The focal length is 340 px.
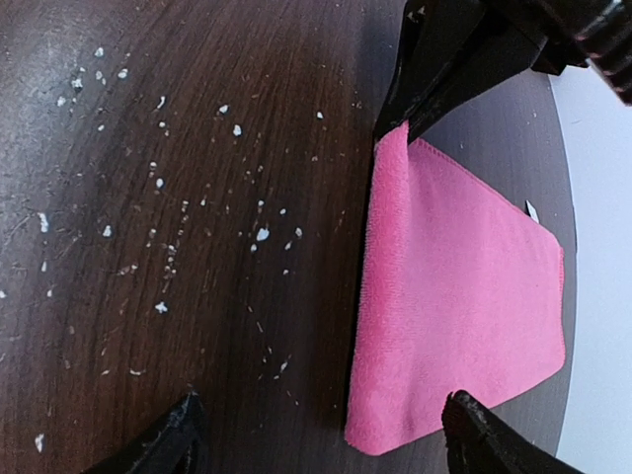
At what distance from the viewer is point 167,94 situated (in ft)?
0.340

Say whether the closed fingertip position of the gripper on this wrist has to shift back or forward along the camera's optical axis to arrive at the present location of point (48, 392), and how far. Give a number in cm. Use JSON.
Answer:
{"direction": "back", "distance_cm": 2.3}

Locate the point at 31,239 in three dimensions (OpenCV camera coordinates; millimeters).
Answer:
(-85, 1, 73)

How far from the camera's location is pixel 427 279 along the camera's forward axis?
6.39 inches

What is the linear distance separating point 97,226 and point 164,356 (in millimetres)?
46

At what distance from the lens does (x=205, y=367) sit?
10.1 centimetres

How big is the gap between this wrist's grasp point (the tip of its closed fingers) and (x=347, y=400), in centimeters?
4.5

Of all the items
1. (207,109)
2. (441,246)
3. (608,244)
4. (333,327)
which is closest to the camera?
(207,109)

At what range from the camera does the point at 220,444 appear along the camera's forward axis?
9.8 centimetres

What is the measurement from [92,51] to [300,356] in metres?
0.138

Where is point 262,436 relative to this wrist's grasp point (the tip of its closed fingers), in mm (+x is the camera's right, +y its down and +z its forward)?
(-23, 20, 16)

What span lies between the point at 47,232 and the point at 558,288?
42.5 cm

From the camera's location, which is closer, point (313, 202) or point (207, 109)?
point (207, 109)

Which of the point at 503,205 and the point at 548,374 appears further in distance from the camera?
the point at 548,374

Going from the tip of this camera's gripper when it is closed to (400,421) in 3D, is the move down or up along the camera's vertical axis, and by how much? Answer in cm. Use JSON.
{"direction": "down", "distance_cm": 3.1}

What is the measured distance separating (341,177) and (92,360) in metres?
0.120

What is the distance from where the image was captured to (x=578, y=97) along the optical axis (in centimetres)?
47.0

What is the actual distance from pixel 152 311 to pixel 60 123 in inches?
2.68

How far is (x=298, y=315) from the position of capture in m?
0.125

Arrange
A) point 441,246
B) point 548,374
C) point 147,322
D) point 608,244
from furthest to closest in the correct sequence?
point 608,244
point 548,374
point 441,246
point 147,322

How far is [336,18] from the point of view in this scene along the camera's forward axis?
6.34 inches

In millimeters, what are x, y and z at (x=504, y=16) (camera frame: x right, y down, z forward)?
(70, -83, 95)

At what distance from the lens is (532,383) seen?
25.5 centimetres

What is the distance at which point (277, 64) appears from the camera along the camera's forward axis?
0.438ft

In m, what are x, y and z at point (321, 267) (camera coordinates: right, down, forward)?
(0.000, 0.013, 0.134)

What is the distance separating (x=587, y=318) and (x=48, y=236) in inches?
23.28
